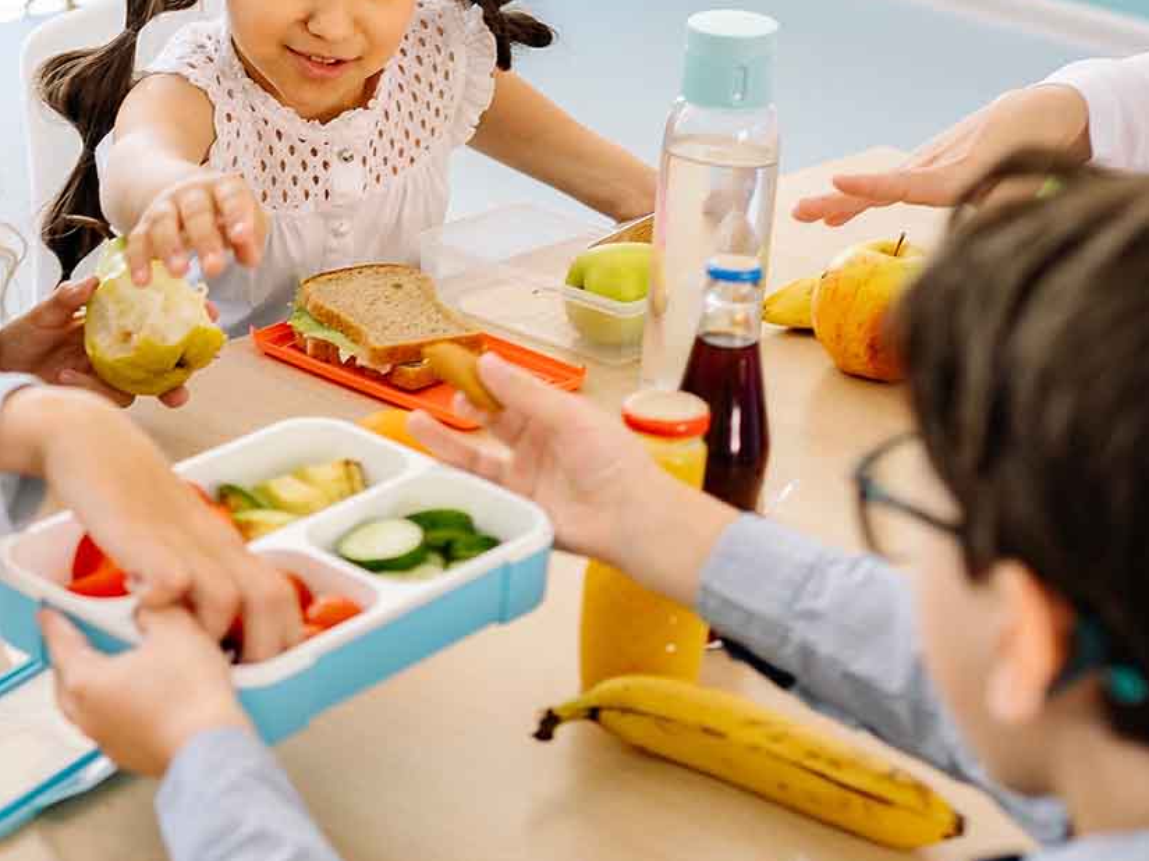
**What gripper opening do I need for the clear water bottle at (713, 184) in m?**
0.06 m or so.

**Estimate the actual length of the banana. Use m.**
Best guess, 0.17 m.

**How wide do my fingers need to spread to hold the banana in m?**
Something like 0.04 m.

